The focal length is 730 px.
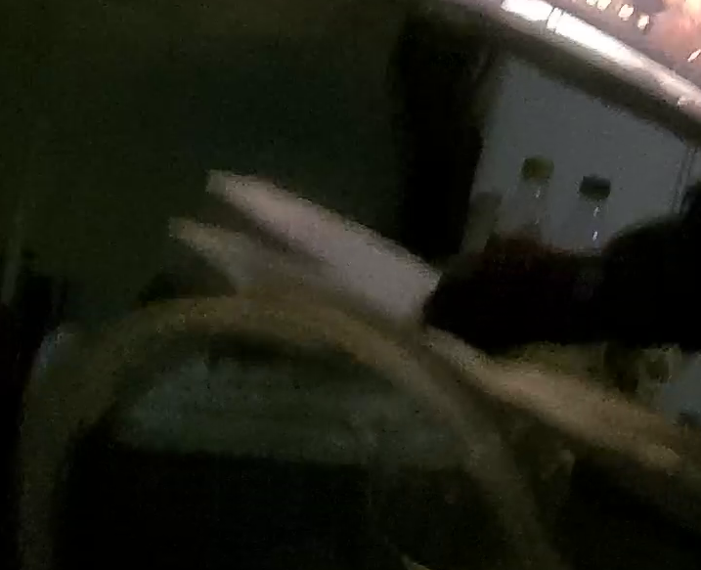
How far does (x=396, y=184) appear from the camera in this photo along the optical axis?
670mm

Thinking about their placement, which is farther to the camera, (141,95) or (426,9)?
(141,95)

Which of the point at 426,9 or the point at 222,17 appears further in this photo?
the point at 222,17

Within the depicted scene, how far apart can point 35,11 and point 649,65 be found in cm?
47.7

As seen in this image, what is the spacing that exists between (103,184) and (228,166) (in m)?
0.107

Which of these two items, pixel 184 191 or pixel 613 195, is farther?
pixel 613 195

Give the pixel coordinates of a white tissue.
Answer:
(323, 255)

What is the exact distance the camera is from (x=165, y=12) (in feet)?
1.903

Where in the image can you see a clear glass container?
(274, 490)

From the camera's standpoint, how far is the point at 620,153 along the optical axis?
75.5 centimetres

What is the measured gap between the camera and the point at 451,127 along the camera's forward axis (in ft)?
2.113

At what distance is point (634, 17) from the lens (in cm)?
44.1

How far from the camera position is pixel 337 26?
0.631 meters

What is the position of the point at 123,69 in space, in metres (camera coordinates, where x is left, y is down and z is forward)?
(0.193, -0.186, 0.575)

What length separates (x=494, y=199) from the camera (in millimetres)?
713

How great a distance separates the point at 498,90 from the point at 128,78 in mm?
348

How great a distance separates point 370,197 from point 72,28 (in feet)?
1.016

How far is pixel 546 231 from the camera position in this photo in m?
0.704

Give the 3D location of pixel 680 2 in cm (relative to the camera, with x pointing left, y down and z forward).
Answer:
(-21.6, -21.2, 45.1)
